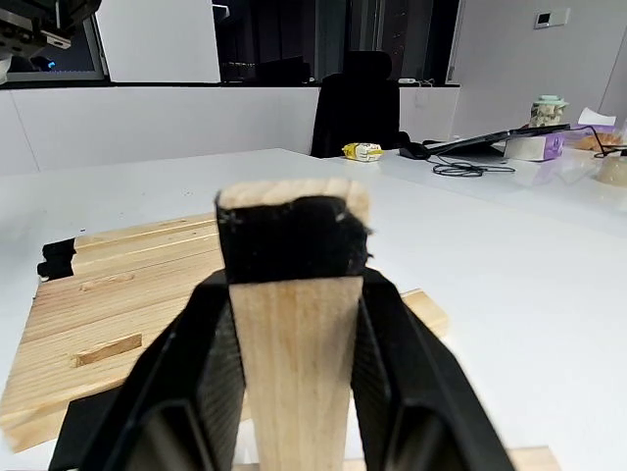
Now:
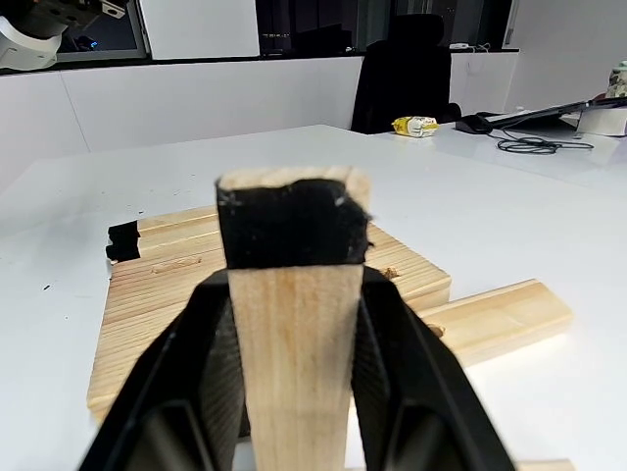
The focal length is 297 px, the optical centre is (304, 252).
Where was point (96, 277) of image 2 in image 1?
[27, 295]
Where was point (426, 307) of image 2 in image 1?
hidden
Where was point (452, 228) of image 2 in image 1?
[383, 241]
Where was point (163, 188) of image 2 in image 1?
[109, 207]
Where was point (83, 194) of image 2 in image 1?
[24, 214]
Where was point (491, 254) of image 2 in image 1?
[413, 263]
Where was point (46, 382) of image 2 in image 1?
out of view
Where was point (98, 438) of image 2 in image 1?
on the gripper
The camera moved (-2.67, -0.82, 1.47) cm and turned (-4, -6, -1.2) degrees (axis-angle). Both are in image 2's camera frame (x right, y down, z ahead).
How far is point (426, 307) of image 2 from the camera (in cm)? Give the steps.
In image 1: hidden, so can't triangulate
Depth ≈ 19.5 cm
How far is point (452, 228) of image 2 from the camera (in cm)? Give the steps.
In image 1: (383, 241)
Lens distortion: small
With the camera's turn undone = (383, 241) rotated by (4, 6, 1.2) degrees = (418, 221)
Parallax in x = 418 − 452 = -34 px
Pixels from centre = 418 − 304 = 114 px
Depth = (focal length × move right − pixels from centre × move ahead) / parallax = (297 × (-2.67) − 114 × 1.47) / (-34) = (-792.99 − 167.58) / (-34) = -960.57 / (-34) = 28.3 cm
